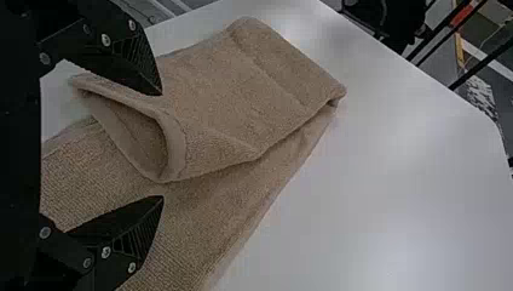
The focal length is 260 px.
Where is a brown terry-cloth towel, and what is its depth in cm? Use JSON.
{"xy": [207, 146], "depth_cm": 22.0}
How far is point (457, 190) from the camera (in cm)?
37.5
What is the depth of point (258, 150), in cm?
26.3
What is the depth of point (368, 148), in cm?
35.7
